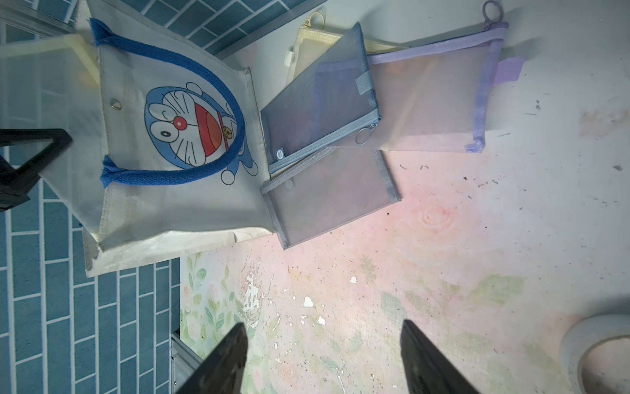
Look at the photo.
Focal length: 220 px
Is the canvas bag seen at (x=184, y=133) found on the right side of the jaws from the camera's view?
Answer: No.
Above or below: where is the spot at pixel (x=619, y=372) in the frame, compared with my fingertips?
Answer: Below.
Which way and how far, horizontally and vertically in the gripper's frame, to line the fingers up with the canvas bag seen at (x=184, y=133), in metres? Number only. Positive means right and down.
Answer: -0.185, -0.032
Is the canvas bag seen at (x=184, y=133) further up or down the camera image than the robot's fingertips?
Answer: Up.
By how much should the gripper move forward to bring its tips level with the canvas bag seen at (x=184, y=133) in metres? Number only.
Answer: 0.249
